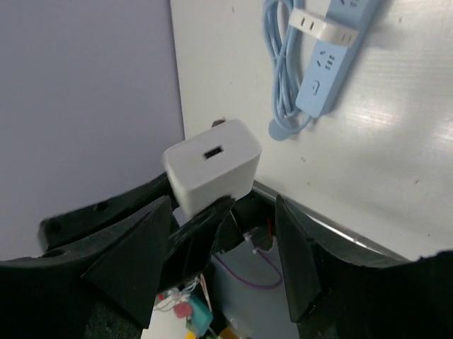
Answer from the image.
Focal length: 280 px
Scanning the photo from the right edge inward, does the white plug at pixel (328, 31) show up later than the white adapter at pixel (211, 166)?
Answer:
no
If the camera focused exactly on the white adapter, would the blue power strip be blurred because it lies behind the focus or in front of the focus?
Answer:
behind the focus
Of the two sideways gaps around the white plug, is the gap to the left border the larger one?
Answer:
yes
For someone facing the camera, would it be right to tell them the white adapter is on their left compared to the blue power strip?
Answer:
no
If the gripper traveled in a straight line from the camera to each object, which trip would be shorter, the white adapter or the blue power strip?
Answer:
the white adapter
